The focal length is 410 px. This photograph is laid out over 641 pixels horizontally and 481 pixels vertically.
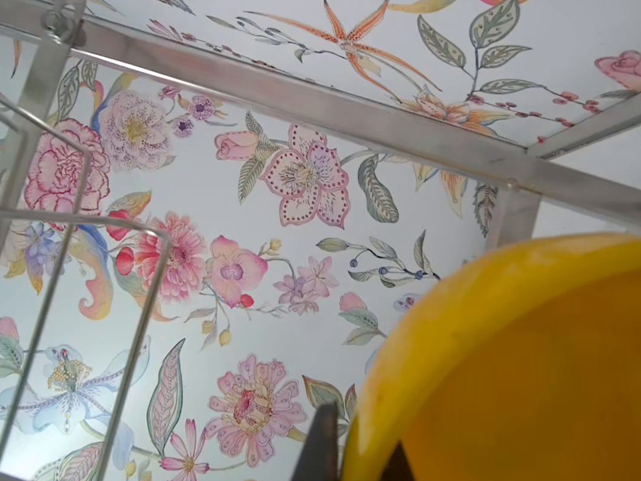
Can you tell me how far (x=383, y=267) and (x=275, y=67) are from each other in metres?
0.337

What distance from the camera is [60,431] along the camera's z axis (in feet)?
2.255

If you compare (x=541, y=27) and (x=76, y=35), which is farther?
(x=541, y=27)

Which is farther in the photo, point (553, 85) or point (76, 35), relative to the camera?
point (553, 85)

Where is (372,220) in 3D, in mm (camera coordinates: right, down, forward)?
(86, -33, 644)

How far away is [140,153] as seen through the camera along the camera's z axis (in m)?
0.668

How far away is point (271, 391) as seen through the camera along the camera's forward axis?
0.662 m

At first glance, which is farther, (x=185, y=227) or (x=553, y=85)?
(x=185, y=227)

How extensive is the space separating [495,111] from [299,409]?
0.503m

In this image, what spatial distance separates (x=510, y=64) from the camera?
38.4 centimetres

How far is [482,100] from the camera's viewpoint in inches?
18.96

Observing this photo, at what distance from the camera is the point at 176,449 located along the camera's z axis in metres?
0.674

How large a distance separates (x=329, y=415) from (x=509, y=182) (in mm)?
100

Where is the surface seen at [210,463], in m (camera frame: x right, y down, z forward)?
(-0.166, 0.317, 0.671)

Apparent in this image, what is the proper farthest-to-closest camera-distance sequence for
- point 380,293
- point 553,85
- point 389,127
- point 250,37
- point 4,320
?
1. point 4,320
2. point 380,293
3. point 250,37
4. point 553,85
5. point 389,127

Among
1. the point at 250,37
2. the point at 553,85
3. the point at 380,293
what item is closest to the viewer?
the point at 553,85

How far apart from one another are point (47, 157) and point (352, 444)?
2.530 ft

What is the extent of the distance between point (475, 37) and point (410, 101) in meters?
0.203

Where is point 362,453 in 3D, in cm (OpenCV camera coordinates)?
(0.7, 3.3, 7.0)

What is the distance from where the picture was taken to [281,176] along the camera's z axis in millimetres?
653

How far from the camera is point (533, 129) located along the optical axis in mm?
513

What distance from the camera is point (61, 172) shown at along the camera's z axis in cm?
67.9

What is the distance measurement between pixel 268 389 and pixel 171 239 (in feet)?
0.884
